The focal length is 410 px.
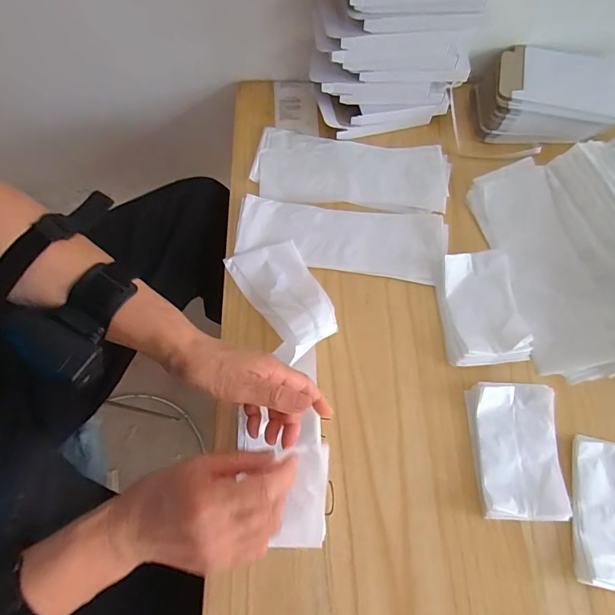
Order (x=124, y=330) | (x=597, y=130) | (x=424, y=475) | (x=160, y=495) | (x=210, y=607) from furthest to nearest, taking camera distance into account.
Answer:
(x=597, y=130) → (x=424, y=475) → (x=210, y=607) → (x=124, y=330) → (x=160, y=495)

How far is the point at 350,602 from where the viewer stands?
0.374 metres

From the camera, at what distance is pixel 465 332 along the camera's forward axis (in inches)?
17.71

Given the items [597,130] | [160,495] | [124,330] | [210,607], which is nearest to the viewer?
[160,495]

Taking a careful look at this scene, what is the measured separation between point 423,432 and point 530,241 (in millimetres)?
261

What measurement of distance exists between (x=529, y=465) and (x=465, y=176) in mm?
367

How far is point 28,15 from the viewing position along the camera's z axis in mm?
507

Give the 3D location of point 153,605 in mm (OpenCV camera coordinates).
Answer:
(-161, 316, 450)

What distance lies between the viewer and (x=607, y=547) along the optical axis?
372 millimetres

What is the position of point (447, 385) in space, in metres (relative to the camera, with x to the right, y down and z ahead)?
(0.155, 0.084, 0.440)

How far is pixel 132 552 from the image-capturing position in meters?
0.291

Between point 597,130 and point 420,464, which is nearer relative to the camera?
point 420,464

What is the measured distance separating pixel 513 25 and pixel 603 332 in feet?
1.345

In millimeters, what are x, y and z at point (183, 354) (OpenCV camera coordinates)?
(-96, 36, 325)

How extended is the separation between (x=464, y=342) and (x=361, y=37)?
1.171ft

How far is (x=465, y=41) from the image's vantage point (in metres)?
0.448

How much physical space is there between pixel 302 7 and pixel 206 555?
570 mm

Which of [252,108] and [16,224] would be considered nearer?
[16,224]

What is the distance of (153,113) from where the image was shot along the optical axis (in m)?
0.633

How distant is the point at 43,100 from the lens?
1.918 feet

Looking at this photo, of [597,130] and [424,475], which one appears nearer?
[424,475]

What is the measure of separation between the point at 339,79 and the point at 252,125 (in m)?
0.134

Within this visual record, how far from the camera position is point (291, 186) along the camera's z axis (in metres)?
0.533
